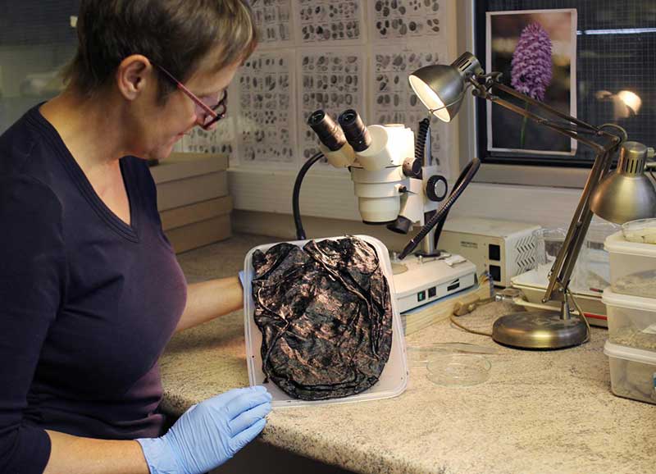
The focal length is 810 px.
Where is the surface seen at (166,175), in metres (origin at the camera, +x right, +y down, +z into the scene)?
(-0.49, -0.19, 2.47)

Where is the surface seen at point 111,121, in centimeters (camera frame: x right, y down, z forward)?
(-33, -18, 125)

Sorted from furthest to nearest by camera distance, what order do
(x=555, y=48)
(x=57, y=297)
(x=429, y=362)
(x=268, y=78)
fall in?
(x=268, y=78), (x=555, y=48), (x=429, y=362), (x=57, y=297)

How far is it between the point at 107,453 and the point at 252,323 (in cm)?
40

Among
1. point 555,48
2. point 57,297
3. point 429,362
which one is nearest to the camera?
point 57,297

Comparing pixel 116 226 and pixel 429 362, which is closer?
pixel 116 226

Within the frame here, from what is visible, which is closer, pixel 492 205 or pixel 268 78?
pixel 492 205

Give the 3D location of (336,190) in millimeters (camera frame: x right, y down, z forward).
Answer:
(26, -140, 2449)

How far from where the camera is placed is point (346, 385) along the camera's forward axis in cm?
140

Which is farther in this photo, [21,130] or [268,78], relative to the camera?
[268,78]

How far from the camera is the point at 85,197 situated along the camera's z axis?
4.08ft

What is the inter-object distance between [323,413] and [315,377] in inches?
2.9

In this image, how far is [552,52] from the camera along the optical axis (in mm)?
2018

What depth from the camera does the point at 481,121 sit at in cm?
218

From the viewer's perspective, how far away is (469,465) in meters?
1.15

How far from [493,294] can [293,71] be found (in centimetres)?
101

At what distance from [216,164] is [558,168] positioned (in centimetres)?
112

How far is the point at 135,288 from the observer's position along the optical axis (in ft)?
4.30

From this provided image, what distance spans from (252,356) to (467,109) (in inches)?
39.5

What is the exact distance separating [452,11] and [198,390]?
1217 millimetres

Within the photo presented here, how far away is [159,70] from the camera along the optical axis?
1196mm

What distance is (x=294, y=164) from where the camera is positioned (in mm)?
2590

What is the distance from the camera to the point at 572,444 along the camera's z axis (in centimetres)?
120
